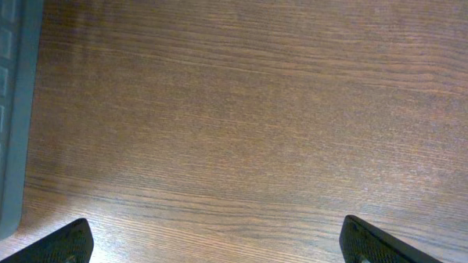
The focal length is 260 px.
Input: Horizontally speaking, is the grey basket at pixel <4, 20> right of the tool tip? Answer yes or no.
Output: No.
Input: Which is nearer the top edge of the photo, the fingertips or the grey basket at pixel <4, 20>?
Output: The grey basket at pixel <4, 20>.
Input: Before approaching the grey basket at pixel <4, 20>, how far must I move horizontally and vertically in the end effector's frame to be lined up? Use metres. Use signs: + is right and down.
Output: [-0.205, -0.070]
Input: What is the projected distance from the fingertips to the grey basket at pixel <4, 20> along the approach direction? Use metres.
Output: 0.196
